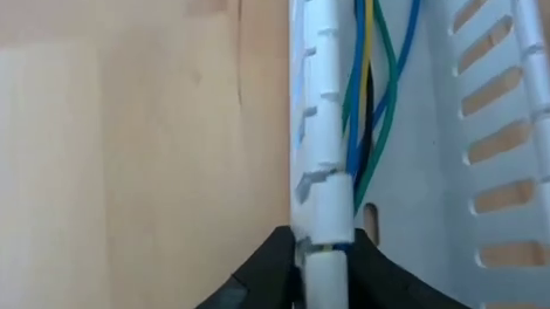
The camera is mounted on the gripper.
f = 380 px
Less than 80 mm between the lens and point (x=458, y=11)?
No
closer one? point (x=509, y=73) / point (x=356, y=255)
point (x=356, y=255)
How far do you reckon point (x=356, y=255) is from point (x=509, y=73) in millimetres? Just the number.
85
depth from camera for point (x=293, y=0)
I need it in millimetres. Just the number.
141
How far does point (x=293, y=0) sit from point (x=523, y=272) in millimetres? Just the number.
116
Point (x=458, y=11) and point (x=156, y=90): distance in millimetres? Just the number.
111
